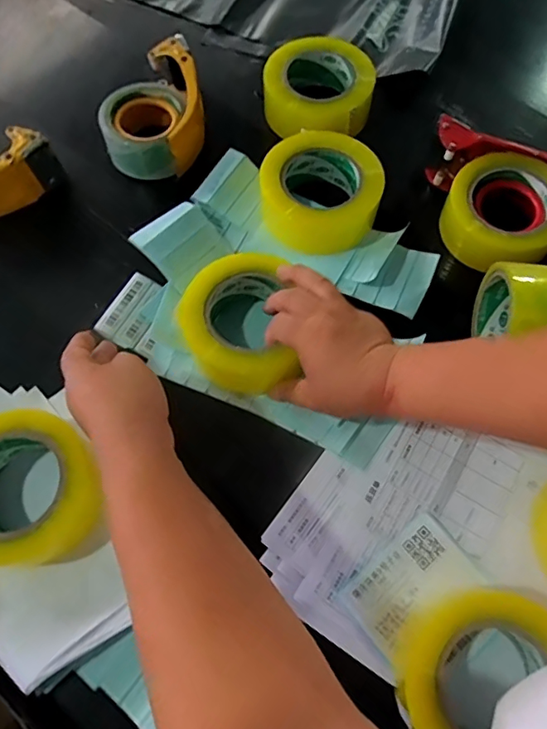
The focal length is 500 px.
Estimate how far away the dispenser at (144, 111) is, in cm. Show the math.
Edges: (166, 38), (166, 179)
Real size: about 16.3 cm
Apparent size = 179 - 38 = 141 px
Depth = focal length * real size / apparent size = 500 * 16.3 / 141 = 57.8 cm
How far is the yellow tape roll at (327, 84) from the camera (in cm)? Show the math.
Edges: (262, 81), (376, 81)
Real size: about 13.7 cm
Apparent size = 376 - 262 = 114 px
Depth = focal length * real size / apparent size = 500 * 13.7 / 114 = 60.1 cm
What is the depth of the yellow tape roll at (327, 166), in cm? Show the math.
Edges: (258, 183), (385, 183)
Real size: about 13.8 cm
Apparent size = 385 - 258 = 127 px
Depth = focal length * real size / apparent size = 500 * 13.8 / 127 = 54.3 cm
